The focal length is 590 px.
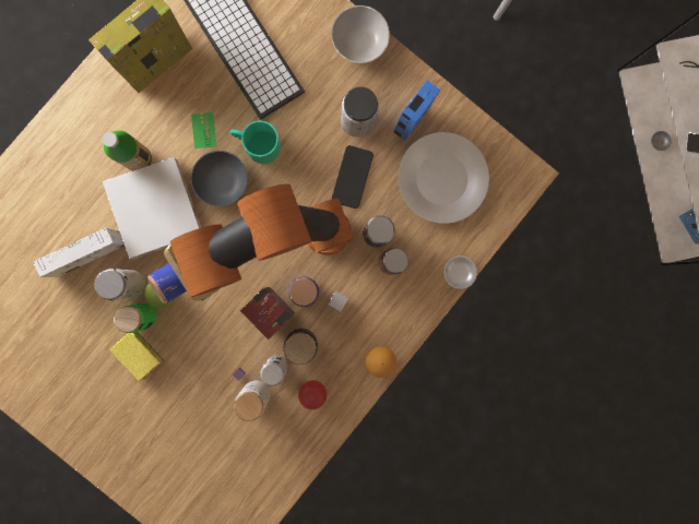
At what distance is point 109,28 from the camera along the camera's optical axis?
4.066 ft

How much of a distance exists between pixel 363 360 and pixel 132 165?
713 mm

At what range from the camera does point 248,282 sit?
1444mm

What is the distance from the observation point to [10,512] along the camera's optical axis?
2.245m

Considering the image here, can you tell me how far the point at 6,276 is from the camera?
1.419 metres

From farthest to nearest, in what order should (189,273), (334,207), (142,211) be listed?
(142,211)
(334,207)
(189,273)

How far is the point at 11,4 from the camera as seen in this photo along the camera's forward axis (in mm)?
2315

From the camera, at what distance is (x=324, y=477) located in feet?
7.550

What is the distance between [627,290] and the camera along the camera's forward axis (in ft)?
7.812

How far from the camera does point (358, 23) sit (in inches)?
57.90

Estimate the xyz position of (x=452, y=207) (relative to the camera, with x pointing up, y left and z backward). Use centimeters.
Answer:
(13.4, -25.5, -146.4)

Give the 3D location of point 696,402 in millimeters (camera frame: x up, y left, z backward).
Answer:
(-563, -1391, -2377)

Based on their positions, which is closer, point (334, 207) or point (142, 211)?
point (334, 207)

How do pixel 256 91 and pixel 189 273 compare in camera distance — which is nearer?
pixel 189 273

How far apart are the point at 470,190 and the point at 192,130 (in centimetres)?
69.8

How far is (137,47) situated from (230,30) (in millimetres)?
262

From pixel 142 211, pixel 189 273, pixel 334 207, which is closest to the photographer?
pixel 189 273

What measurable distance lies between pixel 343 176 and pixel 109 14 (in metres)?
1.486

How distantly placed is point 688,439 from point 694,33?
1652 mm

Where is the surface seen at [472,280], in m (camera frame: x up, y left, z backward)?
(-0.044, -0.301, -1.451)

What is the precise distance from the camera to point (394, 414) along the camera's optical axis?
2.322m

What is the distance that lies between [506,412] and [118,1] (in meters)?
2.228
